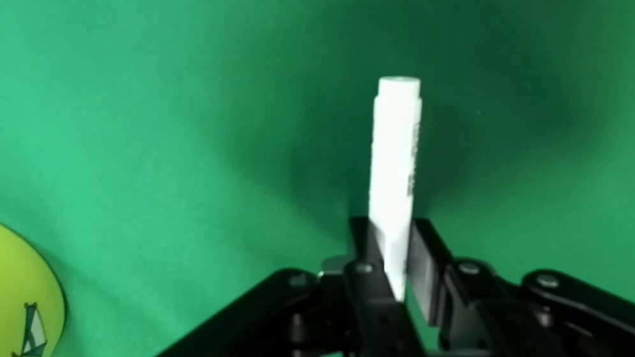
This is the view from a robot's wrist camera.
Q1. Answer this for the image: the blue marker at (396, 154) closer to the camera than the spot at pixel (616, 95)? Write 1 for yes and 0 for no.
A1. 1

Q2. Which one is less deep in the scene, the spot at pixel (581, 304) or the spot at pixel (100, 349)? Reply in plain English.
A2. The nearer one is the spot at pixel (581, 304).

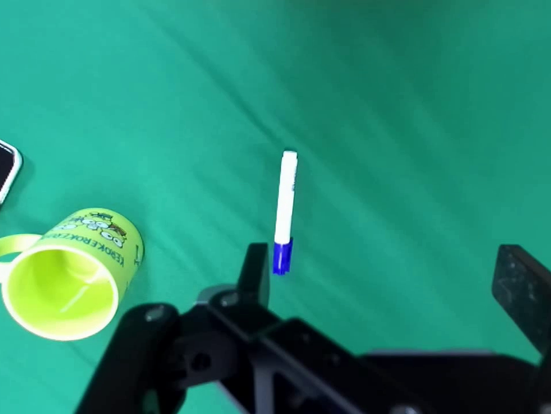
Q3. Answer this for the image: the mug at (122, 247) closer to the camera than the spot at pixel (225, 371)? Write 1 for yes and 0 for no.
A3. 0

